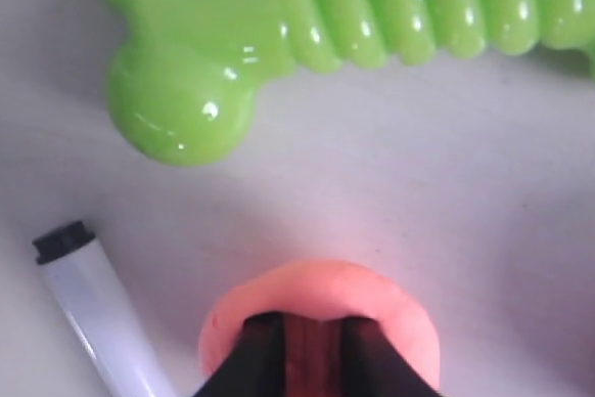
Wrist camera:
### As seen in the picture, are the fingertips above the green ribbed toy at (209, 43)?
No

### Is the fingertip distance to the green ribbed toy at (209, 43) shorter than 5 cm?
No

